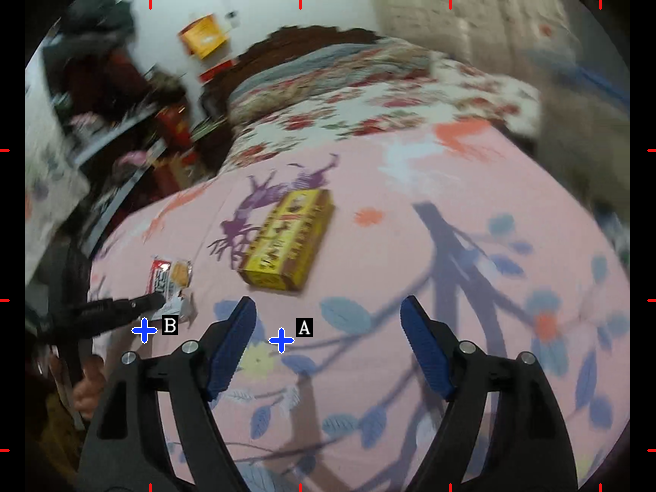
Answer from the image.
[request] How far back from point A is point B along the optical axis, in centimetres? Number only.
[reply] 3.7
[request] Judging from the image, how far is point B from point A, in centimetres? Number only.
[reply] 19.8
